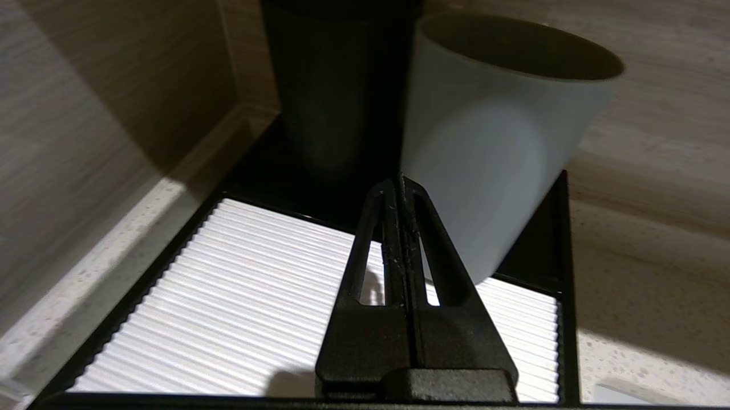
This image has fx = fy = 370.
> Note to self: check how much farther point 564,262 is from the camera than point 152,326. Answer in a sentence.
Measured from the camera, point 564,262 sits behind point 152,326 by 3 cm.
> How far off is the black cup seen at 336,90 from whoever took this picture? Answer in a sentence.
Seen from the camera, the black cup seen at 336,90 lies at a depth of 17 cm.
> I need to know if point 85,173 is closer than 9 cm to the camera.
no
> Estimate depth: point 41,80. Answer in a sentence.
The z-distance from the camera to point 41,80 is 17 cm.
